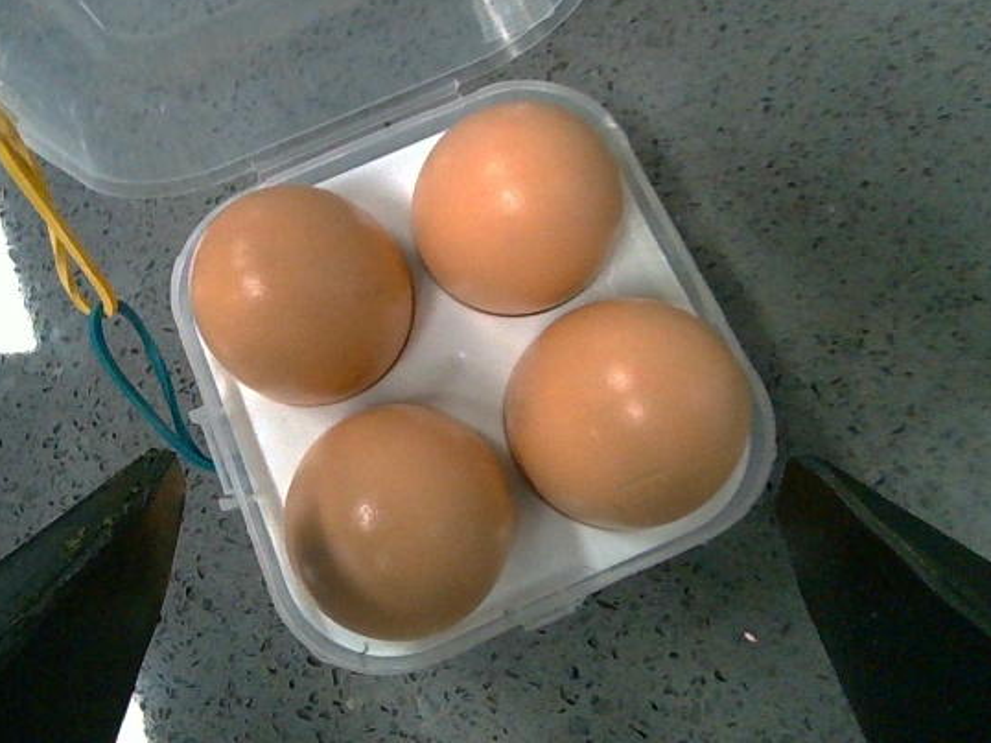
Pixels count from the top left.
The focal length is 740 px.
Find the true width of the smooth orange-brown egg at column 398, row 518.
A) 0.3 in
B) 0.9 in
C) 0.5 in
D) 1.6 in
D
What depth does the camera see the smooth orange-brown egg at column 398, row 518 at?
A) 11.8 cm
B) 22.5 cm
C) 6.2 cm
A
